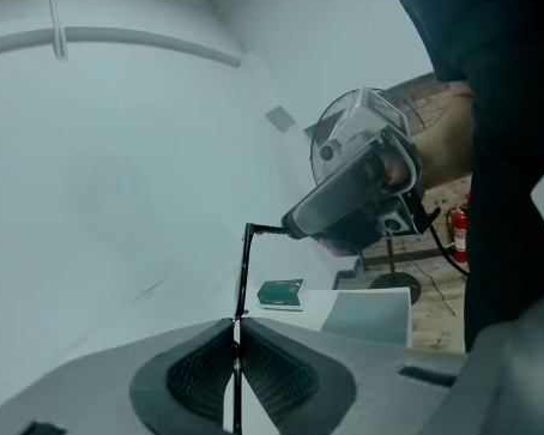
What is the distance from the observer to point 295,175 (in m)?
1.478

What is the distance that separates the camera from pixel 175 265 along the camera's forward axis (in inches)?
20.57

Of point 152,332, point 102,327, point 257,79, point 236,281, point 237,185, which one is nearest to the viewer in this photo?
point 102,327

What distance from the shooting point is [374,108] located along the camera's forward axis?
0.171 metres

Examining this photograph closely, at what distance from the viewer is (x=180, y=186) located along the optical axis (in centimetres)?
60.9

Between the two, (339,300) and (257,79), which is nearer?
(339,300)

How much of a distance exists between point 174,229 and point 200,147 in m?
0.398

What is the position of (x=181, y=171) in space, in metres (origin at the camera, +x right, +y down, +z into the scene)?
(-0.339, -0.181, 0.627)

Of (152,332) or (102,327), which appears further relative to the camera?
(152,332)

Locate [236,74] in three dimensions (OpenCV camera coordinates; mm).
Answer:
(-222, -1106, 1195)

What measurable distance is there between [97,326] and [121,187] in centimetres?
41.4

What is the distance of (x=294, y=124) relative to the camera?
1.417m

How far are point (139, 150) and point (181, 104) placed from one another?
1.166ft

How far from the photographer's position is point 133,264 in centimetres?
41.3

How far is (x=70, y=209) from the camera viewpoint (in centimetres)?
29.6

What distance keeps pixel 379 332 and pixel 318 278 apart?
1.007 meters

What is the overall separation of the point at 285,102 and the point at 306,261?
48.64 inches

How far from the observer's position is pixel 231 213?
0.794 meters

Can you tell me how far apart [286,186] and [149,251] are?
1026 millimetres

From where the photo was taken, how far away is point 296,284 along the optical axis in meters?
0.582

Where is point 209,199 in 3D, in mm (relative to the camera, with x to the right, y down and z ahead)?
(-254, -76, 706)

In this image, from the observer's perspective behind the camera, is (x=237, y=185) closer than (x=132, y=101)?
No

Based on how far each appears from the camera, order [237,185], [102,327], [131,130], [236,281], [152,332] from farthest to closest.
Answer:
[237,185]
[236,281]
[131,130]
[152,332]
[102,327]
